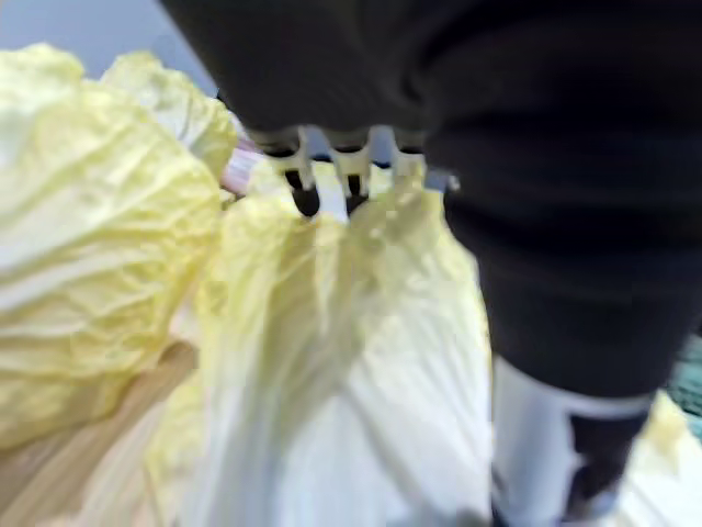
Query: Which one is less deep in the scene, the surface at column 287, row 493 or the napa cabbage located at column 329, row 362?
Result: The surface at column 287, row 493 is in front.
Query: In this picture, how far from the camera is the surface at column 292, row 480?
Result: I'd say 4.2 in.
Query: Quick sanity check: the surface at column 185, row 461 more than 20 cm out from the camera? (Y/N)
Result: N.
